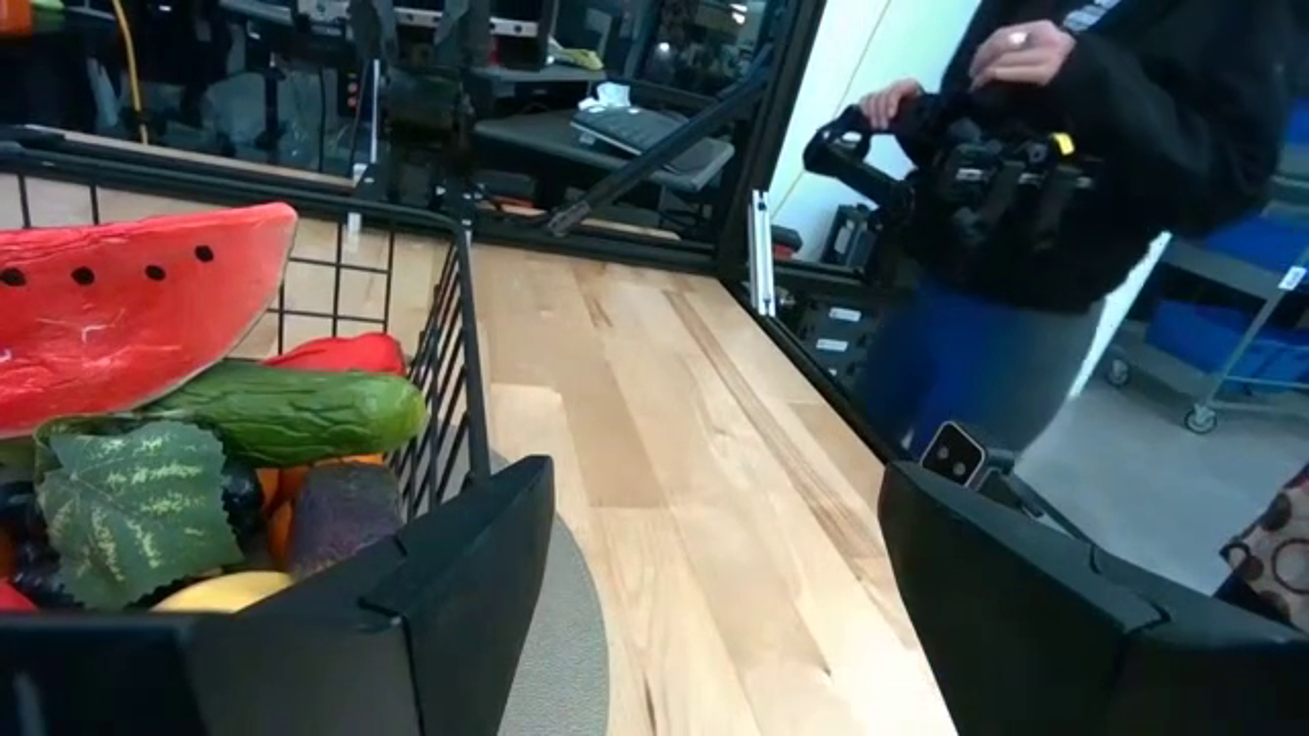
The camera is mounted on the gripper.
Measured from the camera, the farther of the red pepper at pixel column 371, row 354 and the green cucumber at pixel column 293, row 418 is the red pepper.
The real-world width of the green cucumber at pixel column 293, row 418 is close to four centimetres.
